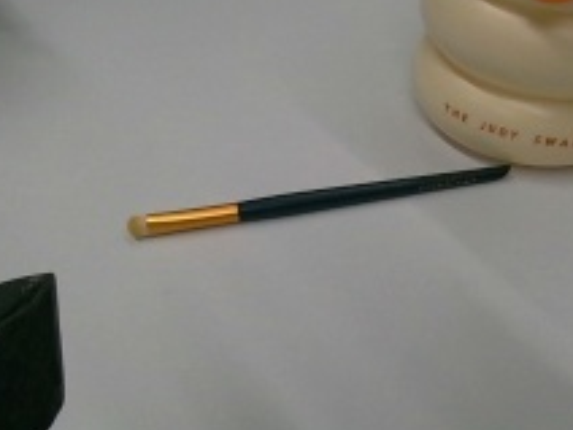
<question>which is nearer, the point at [193, 412] or the point at [247, 174]</question>
<answer>the point at [193, 412]</answer>
<question>which is nearer, the point at [460, 85] or the point at [550, 282]</question>
<answer>the point at [550, 282]</answer>
<question>Check: the point at [490, 239] nearer than 30 centimetres to camera?</question>
<answer>yes</answer>
<question>Straight-line distance, the point at [460, 85] to the point at [193, 412]? Roughly is fine.</question>
<answer>about 16 centimetres</answer>
<question>Camera distance of the point at [495, 206]? Roughly is fine.</question>
<answer>about 22 centimetres</answer>
